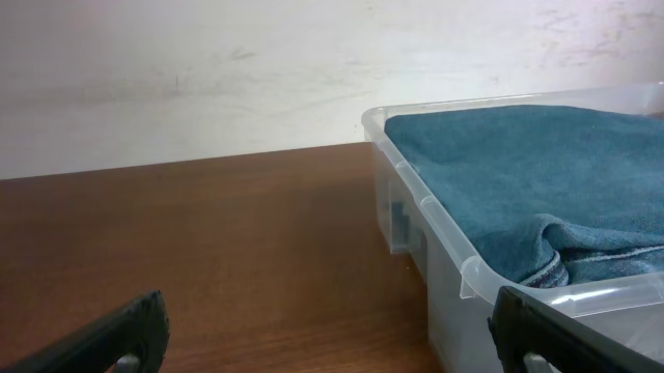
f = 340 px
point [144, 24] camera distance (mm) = 497
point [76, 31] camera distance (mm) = 490
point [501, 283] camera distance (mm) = 148
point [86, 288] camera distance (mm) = 343
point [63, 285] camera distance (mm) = 347
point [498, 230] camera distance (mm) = 193
